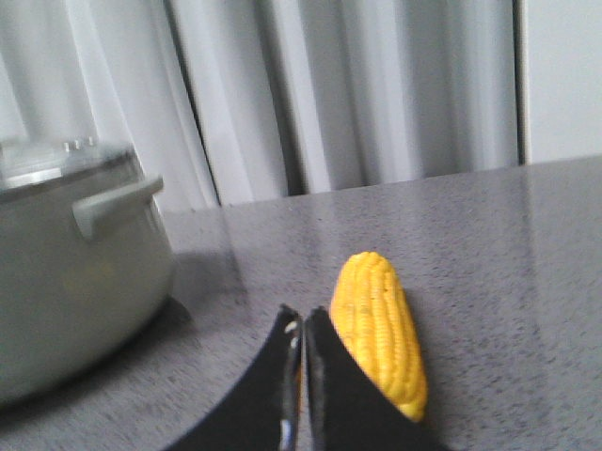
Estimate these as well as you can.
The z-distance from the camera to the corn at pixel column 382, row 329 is 23.7 cm.
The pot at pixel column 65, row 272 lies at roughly 31.1 cm from the camera.
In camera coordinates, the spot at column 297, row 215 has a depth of 61.2 cm.
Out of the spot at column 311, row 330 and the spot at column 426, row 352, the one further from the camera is the spot at column 426, row 352.
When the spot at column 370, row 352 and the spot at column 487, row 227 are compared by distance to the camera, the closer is the spot at column 370, row 352.
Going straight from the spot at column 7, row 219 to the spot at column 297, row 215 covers 37.0 cm.
